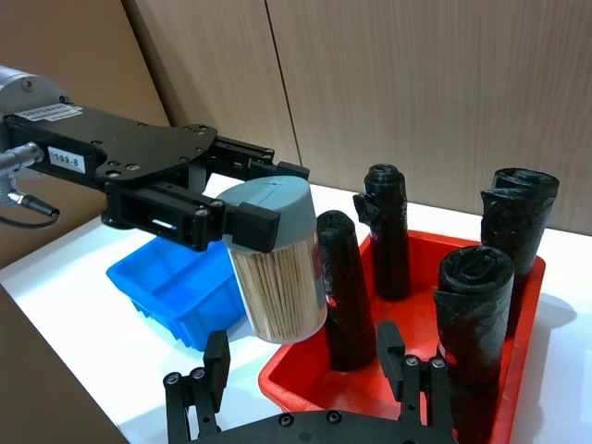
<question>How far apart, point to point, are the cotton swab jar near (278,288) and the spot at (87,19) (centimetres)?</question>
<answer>roughly 81.1 centimetres</answer>
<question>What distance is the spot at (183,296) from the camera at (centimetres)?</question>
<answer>roughly 52.5 centimetres</answer>
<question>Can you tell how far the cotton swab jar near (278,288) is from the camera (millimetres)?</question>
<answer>roughly 183 millimetres</answer>
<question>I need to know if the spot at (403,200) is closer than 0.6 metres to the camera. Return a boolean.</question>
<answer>true</answer>
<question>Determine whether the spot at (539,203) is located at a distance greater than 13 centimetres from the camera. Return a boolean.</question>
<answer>true</answer>
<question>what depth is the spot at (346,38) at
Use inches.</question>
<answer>roughly 20.5 inches</answer>
